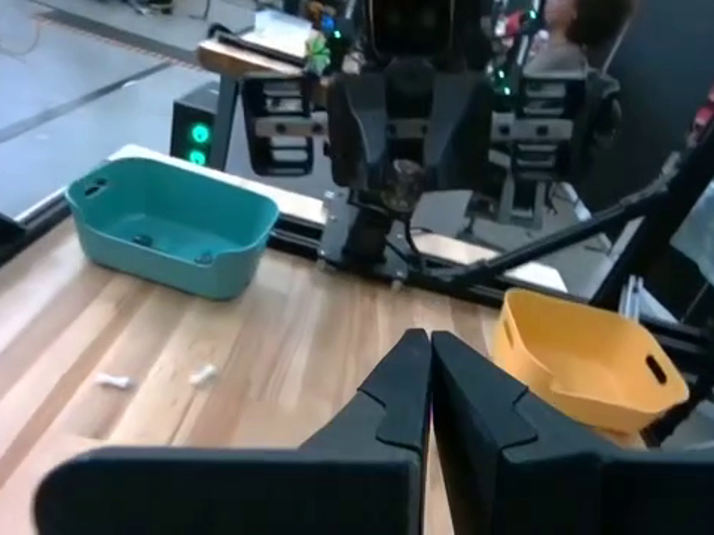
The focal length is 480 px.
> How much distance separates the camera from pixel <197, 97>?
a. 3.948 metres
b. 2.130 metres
b
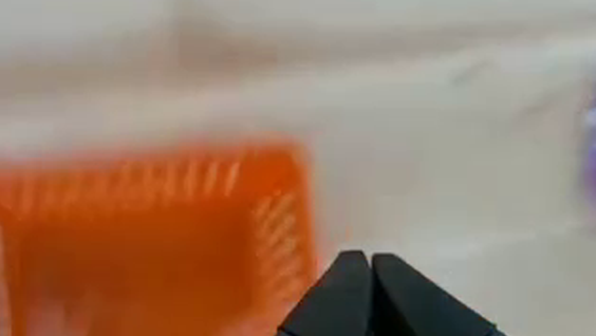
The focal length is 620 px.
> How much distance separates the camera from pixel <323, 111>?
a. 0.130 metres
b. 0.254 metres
b
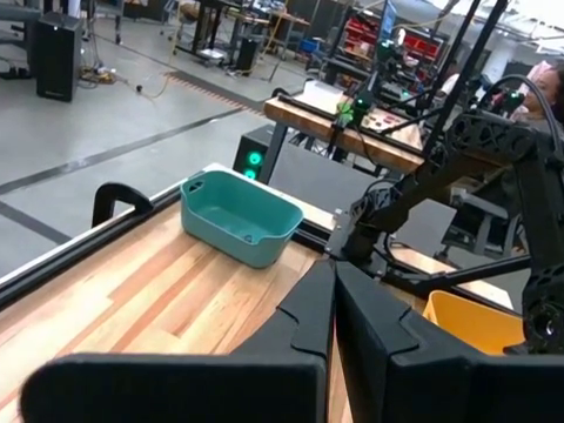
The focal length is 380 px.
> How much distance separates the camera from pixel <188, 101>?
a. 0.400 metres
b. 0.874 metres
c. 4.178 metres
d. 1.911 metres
c
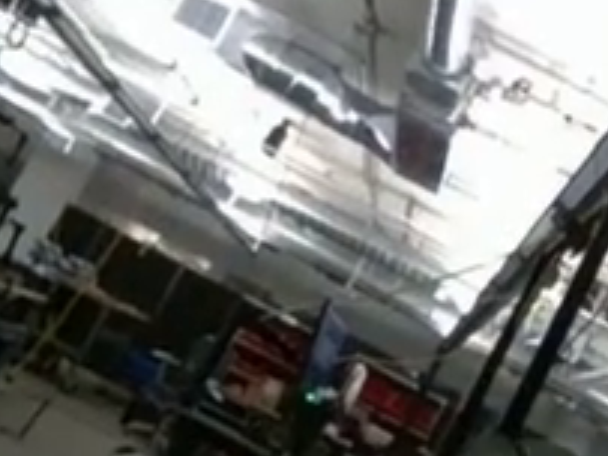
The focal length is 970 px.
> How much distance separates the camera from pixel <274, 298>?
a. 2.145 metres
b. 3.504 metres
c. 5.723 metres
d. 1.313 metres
c
